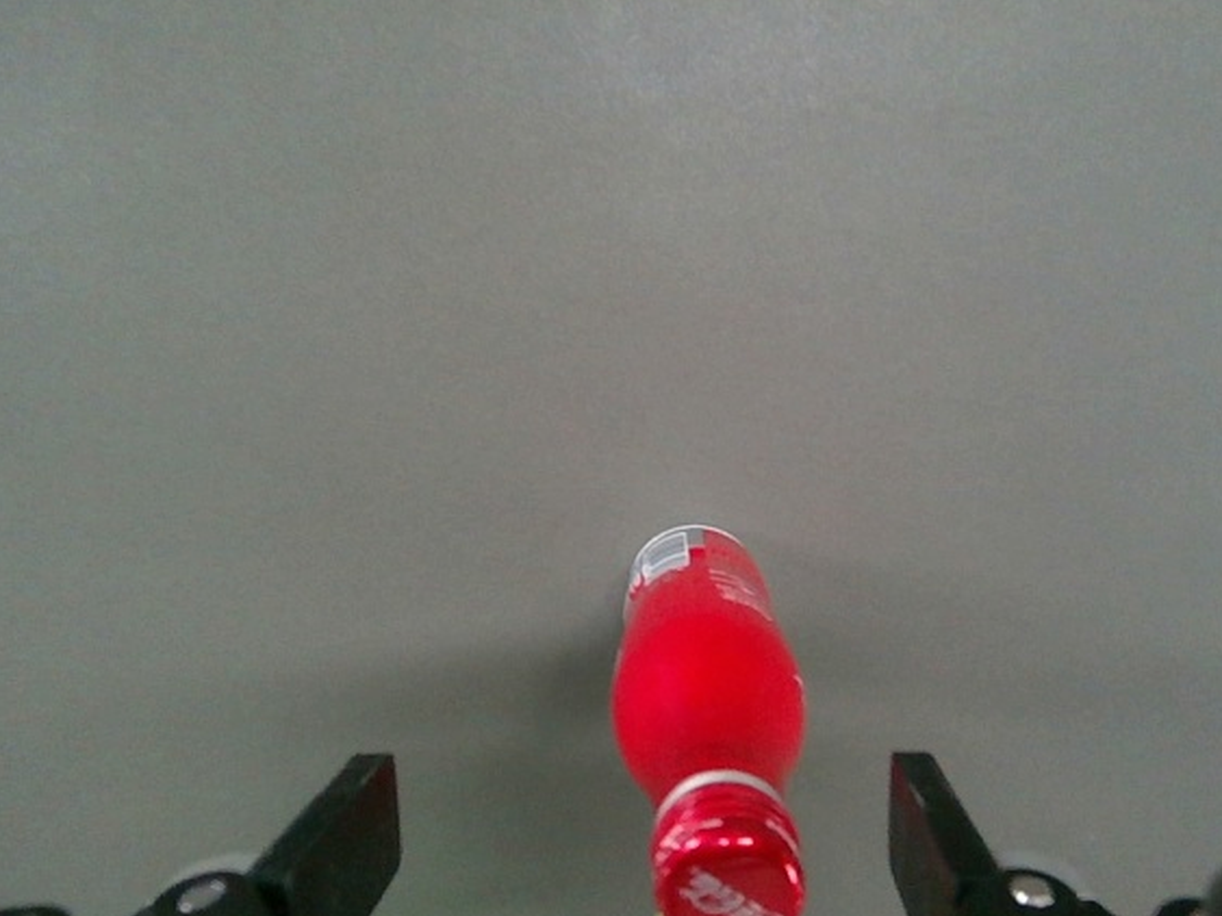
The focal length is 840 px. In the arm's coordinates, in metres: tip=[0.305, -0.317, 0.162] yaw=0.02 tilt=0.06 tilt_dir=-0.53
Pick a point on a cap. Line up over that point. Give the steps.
Cap: pixel (728, 869)
Spot straight below the gripper: (637, 689)
Offset right in the image ≈ 0.016 m
Offset up in the image ≈ -0.007 m
Image right, in the arm's axes = (cos(yaw), sin(yaw)) = (cos(0.02), sin(0.02)) = (1.000, 0.020)
Image up, in the arm's axes = (-sin(yaw), cos(yaw)) = (-0.020, 1.000)
Move = offset right × image right + offset up × image up = 0.016 × (1.000, 0.020) + (-0.007) × (-0.020, 1.000) = (0.016, -0.007) m
Goal = tip + move = (0.305, -0.317) + (0.016, -0.007) = (0.321, -0.324) m
Length of the move = √(0.016² + (-0.007)²) = 0.017 m
Lined up to begin with (within 0.02 m)? 0.017 < 0.02, so yes
